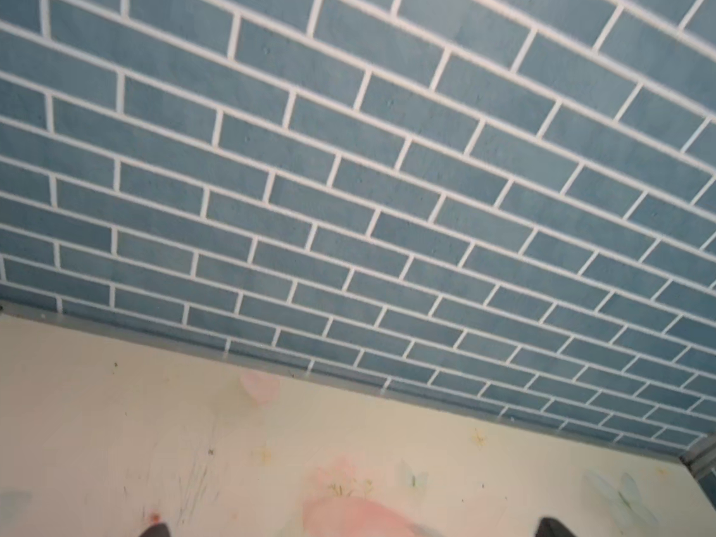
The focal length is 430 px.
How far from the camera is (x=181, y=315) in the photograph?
572mm

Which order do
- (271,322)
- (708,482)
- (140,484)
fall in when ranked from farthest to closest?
(708,482)
(271,322)
(140,484)

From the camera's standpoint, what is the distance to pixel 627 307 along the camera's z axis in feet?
1.97

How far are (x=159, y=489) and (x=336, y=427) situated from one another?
22.0cm

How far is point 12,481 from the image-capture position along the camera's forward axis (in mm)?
379

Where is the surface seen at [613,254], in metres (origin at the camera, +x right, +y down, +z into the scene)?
(0.324, -0.013, 0.550)

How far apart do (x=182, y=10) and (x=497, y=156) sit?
0.33m

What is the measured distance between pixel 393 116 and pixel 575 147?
0.657 feet

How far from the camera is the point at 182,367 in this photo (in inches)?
21.16

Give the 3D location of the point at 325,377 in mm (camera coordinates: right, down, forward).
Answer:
(-50, 156, 630)

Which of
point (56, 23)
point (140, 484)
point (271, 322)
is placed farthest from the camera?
point (271, 322)

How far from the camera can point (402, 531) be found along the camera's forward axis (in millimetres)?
483

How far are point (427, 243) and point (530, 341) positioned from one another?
0.777 feet

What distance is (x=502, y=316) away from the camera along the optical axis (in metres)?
0.60

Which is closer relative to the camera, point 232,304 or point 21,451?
point 21,451

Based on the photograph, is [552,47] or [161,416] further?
[161,416]

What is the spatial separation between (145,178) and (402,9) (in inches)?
12.04

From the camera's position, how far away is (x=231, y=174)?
1.530 ft

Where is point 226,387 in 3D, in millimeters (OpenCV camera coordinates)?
(-171, 145, 541)

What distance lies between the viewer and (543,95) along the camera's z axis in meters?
0.44

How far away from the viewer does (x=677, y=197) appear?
1.669ft

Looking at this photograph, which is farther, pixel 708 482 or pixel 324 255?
pixel 708 482

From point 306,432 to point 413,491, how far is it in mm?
153
